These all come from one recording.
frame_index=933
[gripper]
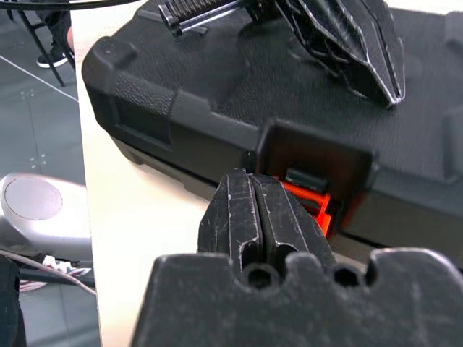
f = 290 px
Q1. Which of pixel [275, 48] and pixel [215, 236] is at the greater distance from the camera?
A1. Pixel [275, 48]

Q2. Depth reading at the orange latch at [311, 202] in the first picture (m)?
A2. 0.119 m

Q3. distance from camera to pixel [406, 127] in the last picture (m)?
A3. 0.107 m

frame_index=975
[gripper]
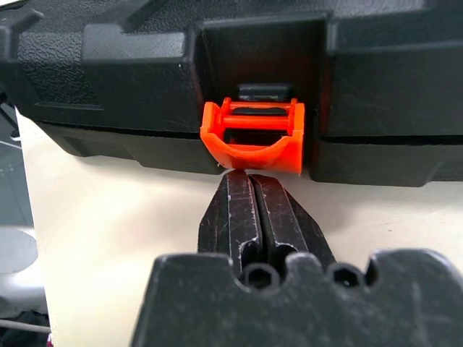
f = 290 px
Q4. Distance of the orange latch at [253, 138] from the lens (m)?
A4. 0.087 m

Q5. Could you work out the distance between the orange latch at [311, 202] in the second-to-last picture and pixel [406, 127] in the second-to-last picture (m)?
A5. 0.046 m

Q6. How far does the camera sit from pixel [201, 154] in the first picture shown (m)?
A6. 0.123 m

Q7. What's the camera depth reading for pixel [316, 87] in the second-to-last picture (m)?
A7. 0.119 m

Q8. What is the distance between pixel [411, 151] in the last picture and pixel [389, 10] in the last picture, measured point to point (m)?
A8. 0.043 m

